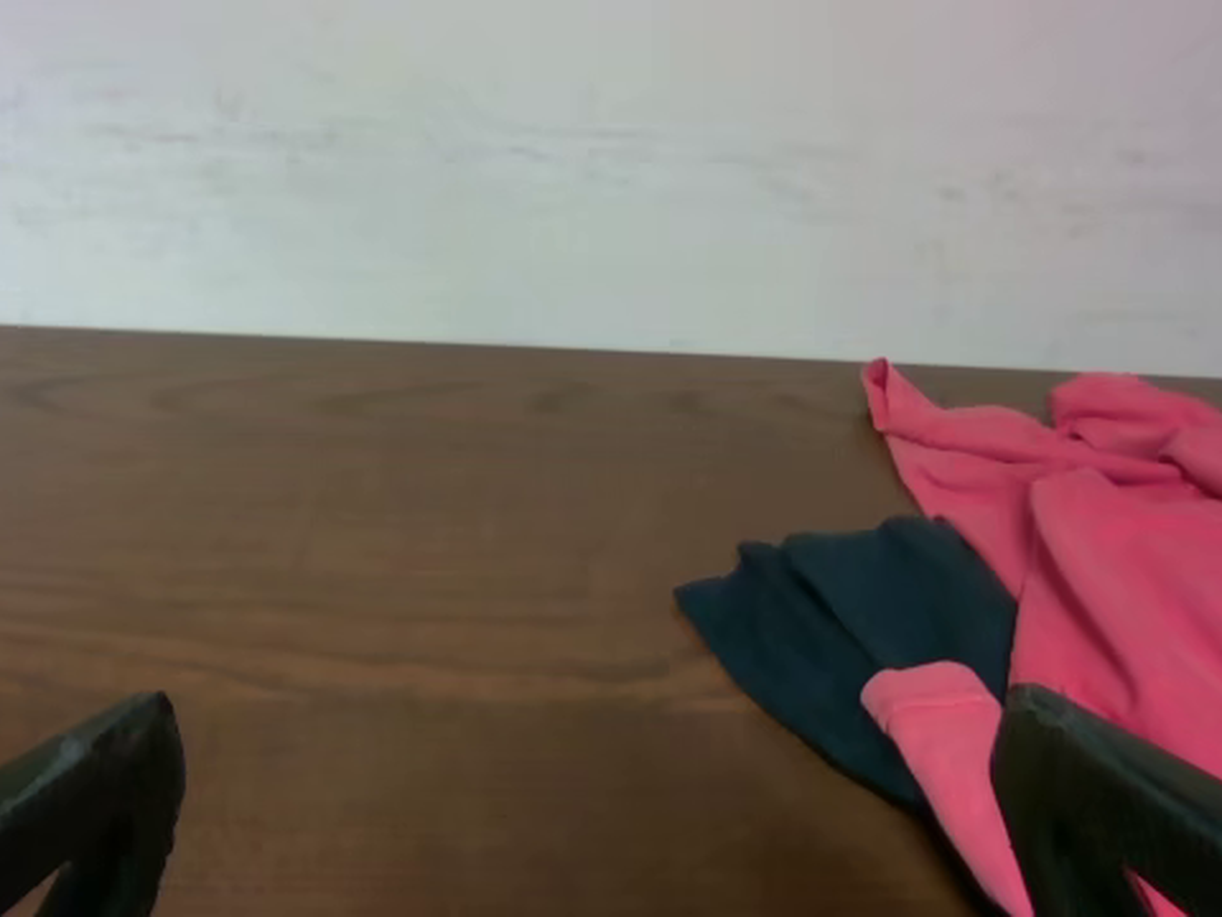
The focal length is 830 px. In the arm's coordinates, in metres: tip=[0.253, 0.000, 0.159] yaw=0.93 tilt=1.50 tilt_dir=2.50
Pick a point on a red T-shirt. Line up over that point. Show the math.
Red T-shirt: at (1200, 587)
Going straight down, the gripper lands: below the image
Gap right in the image ≈ 0.249 m
Gap up in the image ≈ 0.198 m
Image right, in the arm's axes = (cos(yaw), sin(yaw)) = (cos(0.93), sin(0.93)) = (0.598, 0.802)
Image up, in the arm's axes = (-sin(yaw), cos(yaw)) = (-0.802, 0.598)
Move = gap right × image right + gap up × image up = 0.249 × (0.598, 0.802) + 0.198 × (-0.802, 0.598) = (-0.010, 0.318) m
Goal = tip + move = (0.253, 0.000) + (-0.010, 0.318) = (0.243, 0.318) m
Distance to move = √((-0.010)² + 0.318²) = 0.318 m
Lined up to begin with (within 0.02 m)? 0.318 ≥ 0.02, so no
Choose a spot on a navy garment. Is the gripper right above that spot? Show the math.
Navy garment: at (856, 625)
Going straight down, the gripper lands: below the image
Gap right in the image ≈ 0.116 m
Gap up in the image ≈ 0.197 m
Image right, in the arm's axes = (cos(yaw), sin(yaw)) = (cos(0.93), sin(0.93)) = (0.598, 0.802)
Image up, in the arm's axes = (-sin(yaw), cos(yaw)) = (-0.802, 0.598)
Move = gap right × image right + gap up × image up = 0.116 × (0.598, 0.802) + 0.197 × (-0.802, 0.598) = (-0.089, 0.211) m
Goal = tip + move = (0.253, 0.000) + (-0.089, 0.211) = (0.164, 0.211) m
Distance to move = √((-0.089)² + 0.211²) = 0.229 m
Lined up (within 0.02 m)? 0.229 ≥ 0.02, so no
